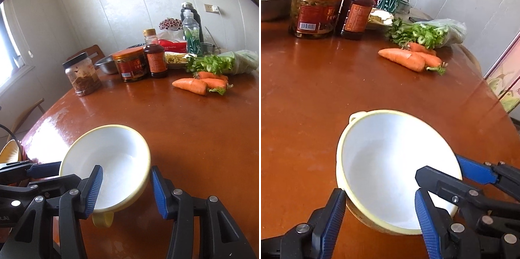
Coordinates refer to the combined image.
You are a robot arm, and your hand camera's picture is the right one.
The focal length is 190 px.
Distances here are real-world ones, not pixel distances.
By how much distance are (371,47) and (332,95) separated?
18.2 cm

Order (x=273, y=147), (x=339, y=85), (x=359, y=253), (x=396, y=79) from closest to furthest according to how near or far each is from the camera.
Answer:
(x=359, y=253) < (x=273, y=147) < (x=339, y=85) < (x=396, y=79)

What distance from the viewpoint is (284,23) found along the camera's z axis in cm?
31.2

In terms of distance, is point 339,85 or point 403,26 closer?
point 339,85

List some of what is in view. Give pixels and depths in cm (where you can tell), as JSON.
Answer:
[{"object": "round brown table", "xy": [263, 114], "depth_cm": 17.1}, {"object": "steel basin", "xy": [271, 1]}, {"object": "white bowl", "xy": [396, 172], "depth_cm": 17.5}]

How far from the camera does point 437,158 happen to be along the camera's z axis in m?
0.179

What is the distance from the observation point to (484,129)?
1.101ft

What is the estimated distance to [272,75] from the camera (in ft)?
0.690

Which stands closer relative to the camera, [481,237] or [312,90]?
[481,237]

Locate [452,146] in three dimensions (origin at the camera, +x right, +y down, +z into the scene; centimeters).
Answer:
(9.0, 2.3, 25.9)

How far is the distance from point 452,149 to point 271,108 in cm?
24.5

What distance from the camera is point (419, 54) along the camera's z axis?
0.351 metres

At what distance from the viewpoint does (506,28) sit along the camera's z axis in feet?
3.706

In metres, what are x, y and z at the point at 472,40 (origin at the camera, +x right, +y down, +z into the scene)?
(0.644, -0.703, 1.226)

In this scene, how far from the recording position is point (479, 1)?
0.943 metres

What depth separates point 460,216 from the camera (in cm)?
18.7

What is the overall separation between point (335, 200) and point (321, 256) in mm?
40

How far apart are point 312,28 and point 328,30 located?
34 millimetres
